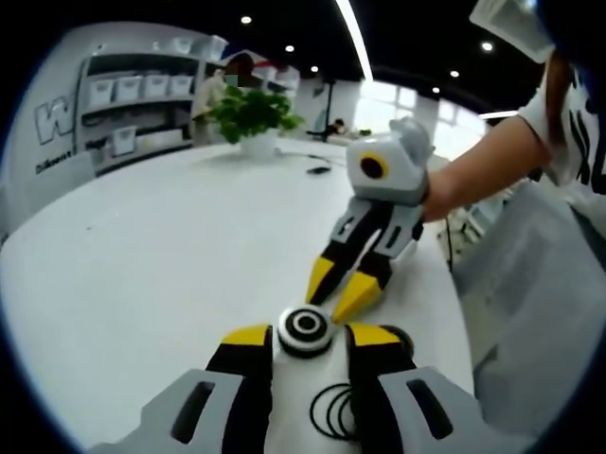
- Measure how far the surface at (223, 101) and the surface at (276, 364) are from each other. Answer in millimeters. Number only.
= 806
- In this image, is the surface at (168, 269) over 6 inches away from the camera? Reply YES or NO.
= YES
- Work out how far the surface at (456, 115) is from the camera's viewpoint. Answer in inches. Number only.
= 124.4
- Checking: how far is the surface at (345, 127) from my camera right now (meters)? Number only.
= 4.189
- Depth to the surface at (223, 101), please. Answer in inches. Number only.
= 23.4
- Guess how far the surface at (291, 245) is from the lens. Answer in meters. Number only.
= 0.256
